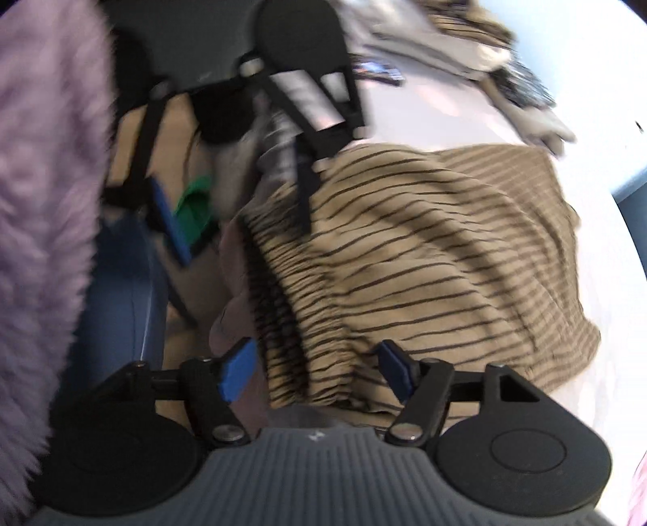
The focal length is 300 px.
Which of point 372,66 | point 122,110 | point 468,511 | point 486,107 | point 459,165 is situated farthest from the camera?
point 486,107

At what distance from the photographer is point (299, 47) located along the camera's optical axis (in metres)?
0.090

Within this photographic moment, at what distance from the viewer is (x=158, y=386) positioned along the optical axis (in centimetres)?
7.8

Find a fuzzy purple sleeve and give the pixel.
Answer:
(44,202)

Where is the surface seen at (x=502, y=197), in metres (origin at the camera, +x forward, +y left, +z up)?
(0.249, -0.179, 0.073)

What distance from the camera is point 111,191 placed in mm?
101

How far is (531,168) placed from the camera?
0.295 m

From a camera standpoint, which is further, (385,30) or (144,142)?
(385,30)

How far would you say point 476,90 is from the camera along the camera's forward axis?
0.498 meters

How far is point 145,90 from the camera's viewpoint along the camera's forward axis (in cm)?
8.4

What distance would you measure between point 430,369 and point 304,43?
122 mm

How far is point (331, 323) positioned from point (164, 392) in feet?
0.311

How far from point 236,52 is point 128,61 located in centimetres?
4.1

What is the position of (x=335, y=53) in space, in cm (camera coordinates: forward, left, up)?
(9.4, -0.7, 8.4)

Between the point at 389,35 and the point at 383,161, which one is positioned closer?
the point at 383,161

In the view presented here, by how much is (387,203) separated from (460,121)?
320 mm

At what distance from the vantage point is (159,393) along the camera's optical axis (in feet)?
0.258

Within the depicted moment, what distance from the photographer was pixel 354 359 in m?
0.153
